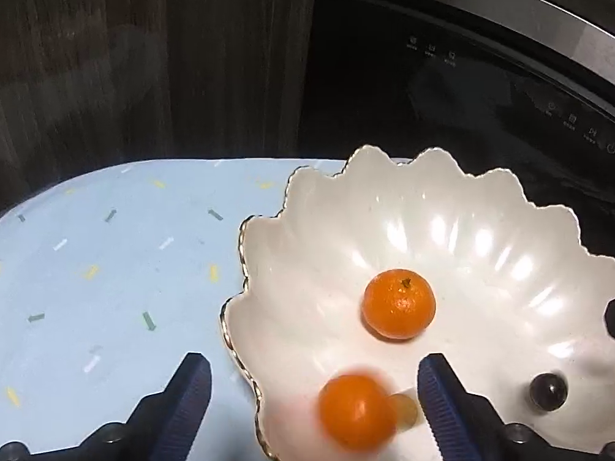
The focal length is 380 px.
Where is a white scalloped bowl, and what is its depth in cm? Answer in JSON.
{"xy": [478, 237], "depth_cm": 28.4}
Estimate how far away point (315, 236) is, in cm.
25.4
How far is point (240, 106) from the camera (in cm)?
55.0
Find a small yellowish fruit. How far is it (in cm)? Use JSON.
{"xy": [403, 409], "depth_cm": 18.9}
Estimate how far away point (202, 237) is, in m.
0.288
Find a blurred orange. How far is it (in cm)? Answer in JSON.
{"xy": [356, 412], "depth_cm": 16.9}
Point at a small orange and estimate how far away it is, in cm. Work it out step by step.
Pixel: (397, 303)
Endpoints: (360, 305), (436, 305)
Size in pixels = 436 − 360 = 76 px
Actual size ≈ 4.8 cm
Depth = focal length × actual size / size in pixels = 380 × 4.8 / 76 = 24.0 cm
